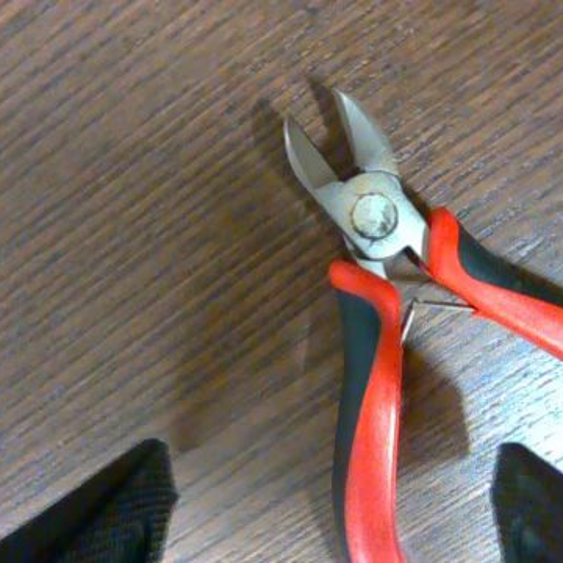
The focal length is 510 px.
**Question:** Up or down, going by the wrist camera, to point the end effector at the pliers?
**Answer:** up

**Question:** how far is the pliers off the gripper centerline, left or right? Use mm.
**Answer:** right: 10

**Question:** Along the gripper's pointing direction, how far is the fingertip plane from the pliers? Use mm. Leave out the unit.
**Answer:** 13

